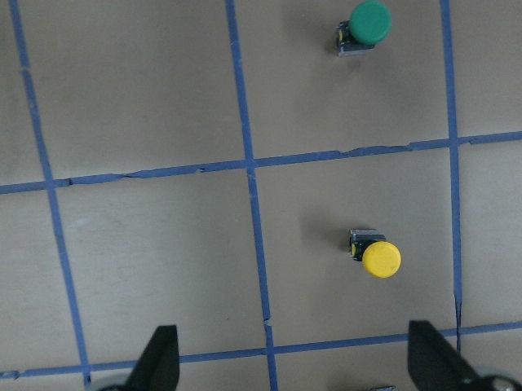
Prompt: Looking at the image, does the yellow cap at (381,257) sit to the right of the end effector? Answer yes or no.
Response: yes

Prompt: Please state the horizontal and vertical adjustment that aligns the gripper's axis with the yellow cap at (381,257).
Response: You'd move 10.7 centimeters right and 2.8 centimeters down.

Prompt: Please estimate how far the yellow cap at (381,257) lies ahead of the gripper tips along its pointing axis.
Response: I'd say 22.0 centimeters.

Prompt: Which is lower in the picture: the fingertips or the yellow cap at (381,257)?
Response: The fingertips are lower in the picture.

